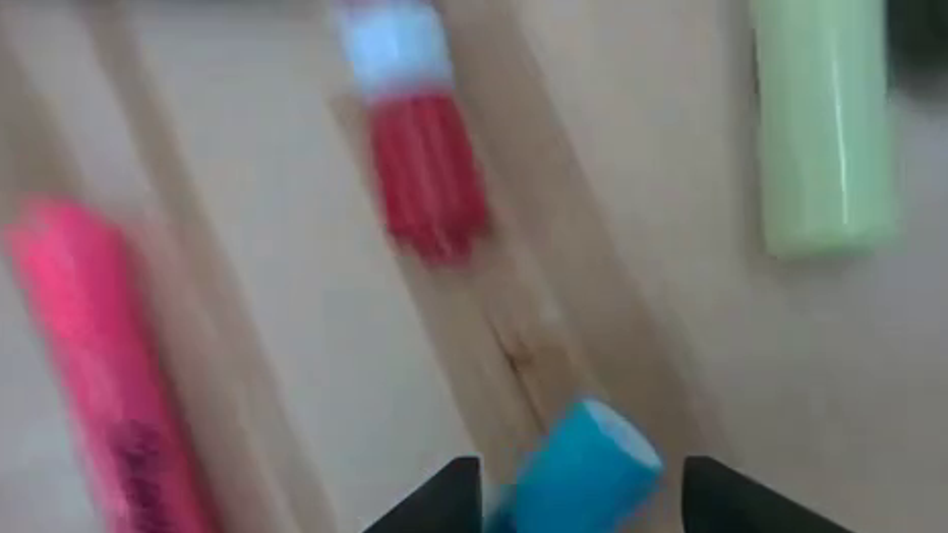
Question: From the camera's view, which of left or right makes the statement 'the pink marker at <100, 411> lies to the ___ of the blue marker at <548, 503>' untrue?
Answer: right

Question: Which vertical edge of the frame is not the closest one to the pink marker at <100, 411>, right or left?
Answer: right

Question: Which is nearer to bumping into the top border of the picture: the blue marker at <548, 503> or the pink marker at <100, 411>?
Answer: the pink marker

